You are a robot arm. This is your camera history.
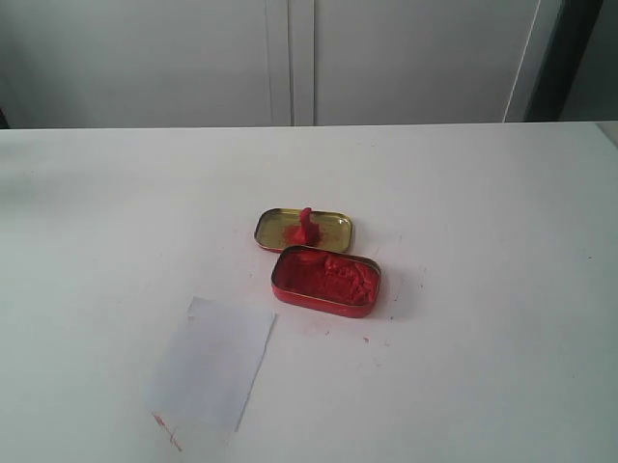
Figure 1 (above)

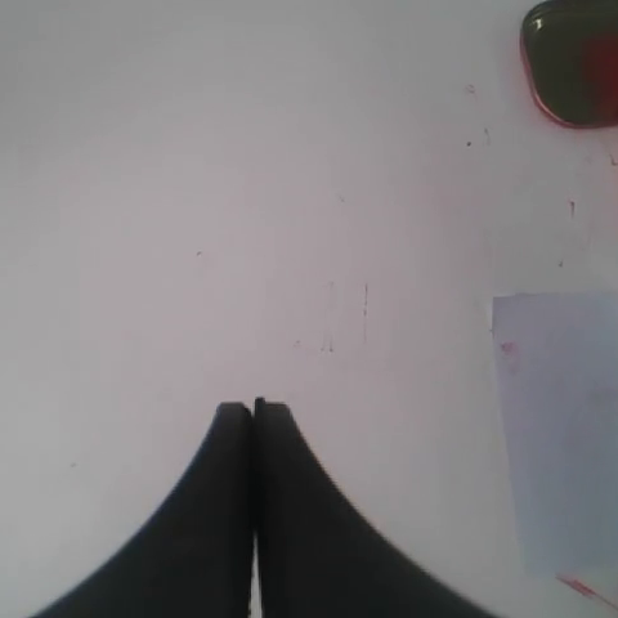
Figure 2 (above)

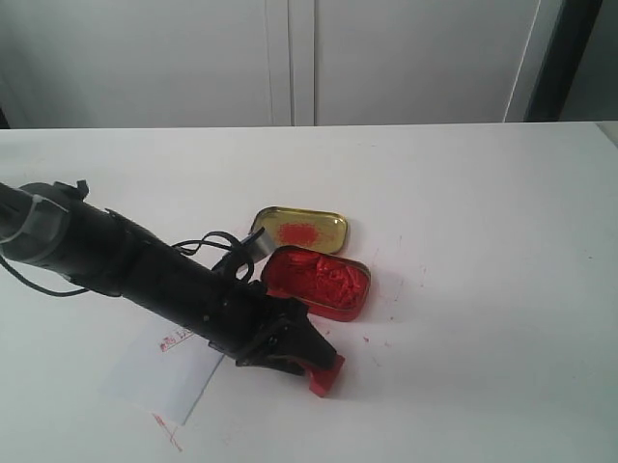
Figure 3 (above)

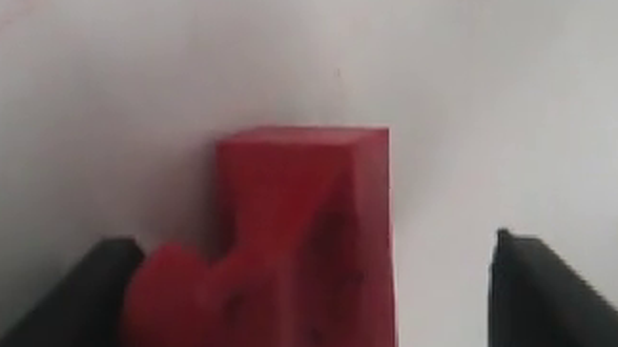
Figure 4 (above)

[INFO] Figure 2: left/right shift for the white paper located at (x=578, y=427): 17.4 centimeters right
